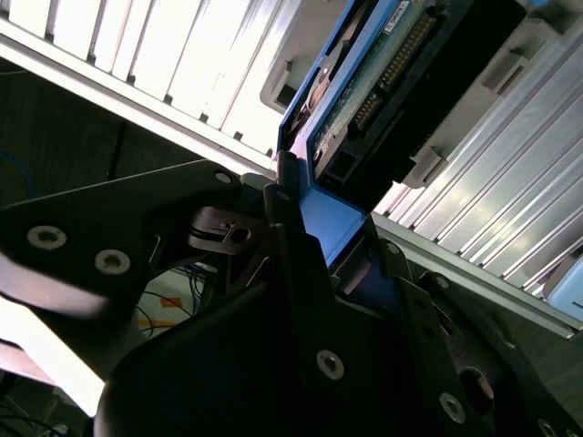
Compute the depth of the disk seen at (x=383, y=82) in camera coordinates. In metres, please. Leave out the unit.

0.112

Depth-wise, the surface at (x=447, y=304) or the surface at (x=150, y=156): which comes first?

surface at (x=447, y=304)

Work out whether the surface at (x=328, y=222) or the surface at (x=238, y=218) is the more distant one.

surface at (x=328, y=222)

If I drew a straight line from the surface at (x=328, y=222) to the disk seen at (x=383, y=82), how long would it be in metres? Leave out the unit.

0.051

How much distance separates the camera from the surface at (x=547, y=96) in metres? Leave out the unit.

0.361

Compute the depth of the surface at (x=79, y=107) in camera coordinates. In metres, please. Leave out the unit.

1.177

